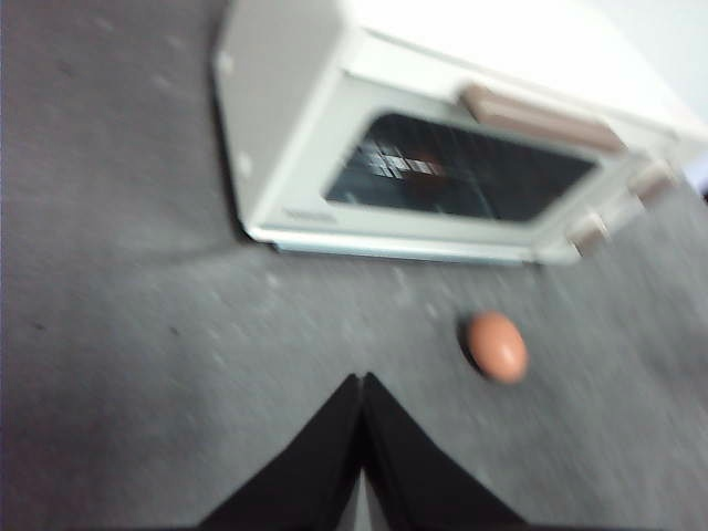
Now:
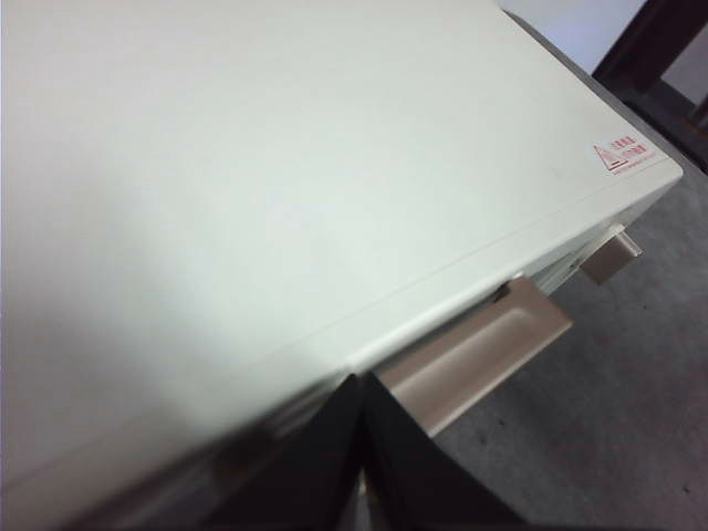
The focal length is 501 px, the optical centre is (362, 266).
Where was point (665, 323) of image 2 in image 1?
[691, 333]
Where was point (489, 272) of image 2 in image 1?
[591, 94]
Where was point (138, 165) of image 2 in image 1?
out of view
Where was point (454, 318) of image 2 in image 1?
[564, 113]
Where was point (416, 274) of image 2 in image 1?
[555, 74]
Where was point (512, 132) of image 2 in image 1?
[619, 68]
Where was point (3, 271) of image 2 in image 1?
out of view
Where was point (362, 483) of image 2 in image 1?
on the gripper
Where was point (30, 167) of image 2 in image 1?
out of view
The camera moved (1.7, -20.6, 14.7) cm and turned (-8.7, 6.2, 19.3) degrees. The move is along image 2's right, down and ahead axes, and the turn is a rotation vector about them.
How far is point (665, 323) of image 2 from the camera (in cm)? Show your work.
In image 1: (691, 333)
Lens distortion: small
Without the rotation = (691, 333) rotated by (8.7, -6.2, -19.3) degrees = (612, 159)
Shift in y = 159 - 323 = -164 px
Pixels from centre = 159 - 266 = -107 px
Depth = (focal length * move down - pixels from centre * move ahead) / shift = (501 * (-20.6) - (-107) * 14.7) / (-164) = (-10320.6 - (-1572.9)) / (-164) = -8747.7 / (-164) = 53.3 cm
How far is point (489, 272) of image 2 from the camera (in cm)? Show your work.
In image 1: (591, 94)
Lens distortion: small
Without the rotation = (591, 94) rotated by (8.7, -6.2, -19.3) degrees = (460, -48)
Shift in y = -48 - 272 = -320 px
Pixels from centre = -48 - 266 = -314 px
Depth = (focal length * move down - pixels from centre * move ahead) / shift = (501 * (-20.6) - (-314) * 14.7) / (-320) = (-10320.6 - (-4615.8)) / (-320) = -5704.8 / (-320) = 17.8 cm
